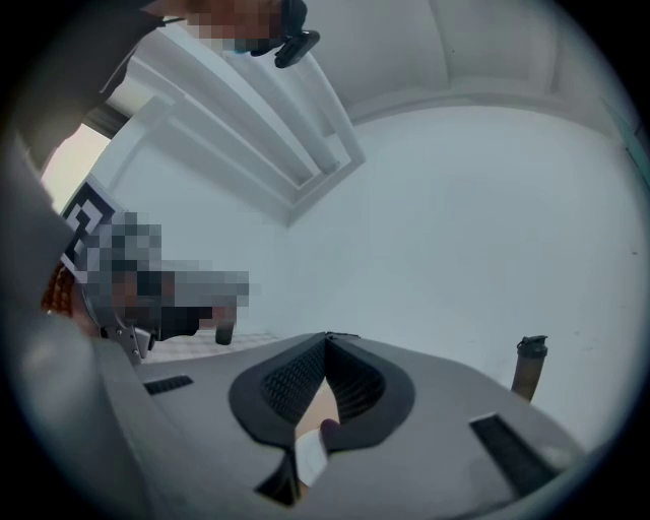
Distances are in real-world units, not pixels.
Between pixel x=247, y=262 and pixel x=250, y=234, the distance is 15.3 centimeters.
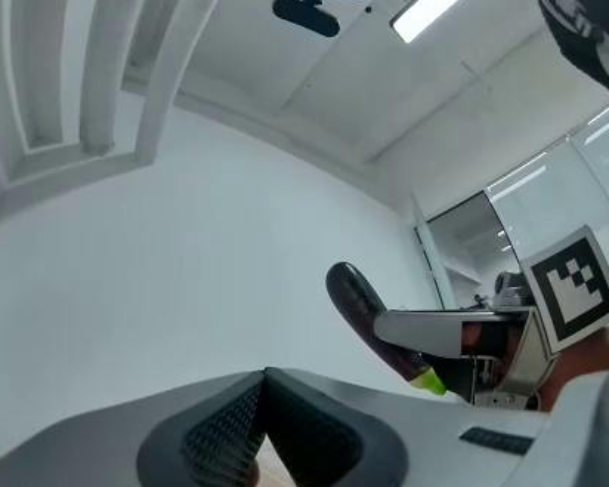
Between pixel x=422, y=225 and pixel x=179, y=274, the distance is 186.5 centimeters.
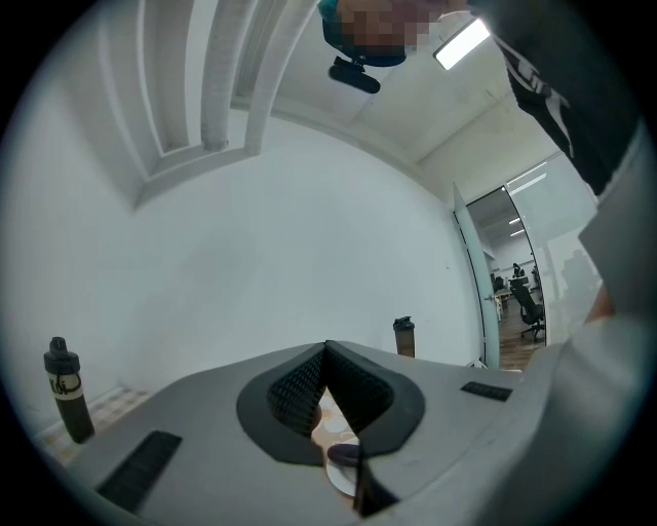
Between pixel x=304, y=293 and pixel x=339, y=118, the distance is 174.7 centimeters.
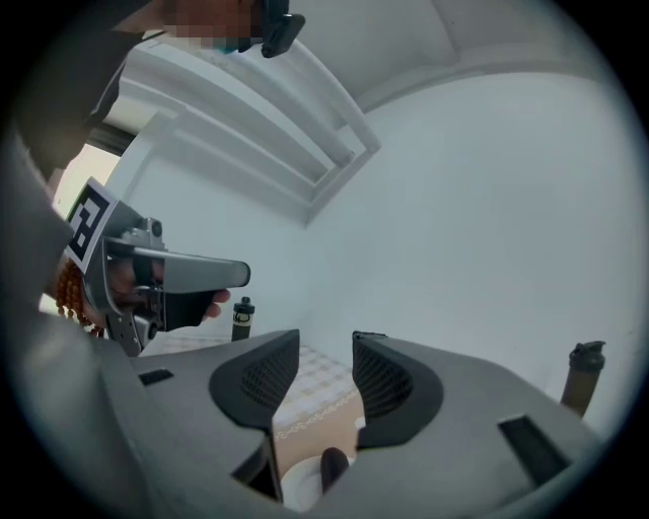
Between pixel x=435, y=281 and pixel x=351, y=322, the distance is 35.4 centimeters.
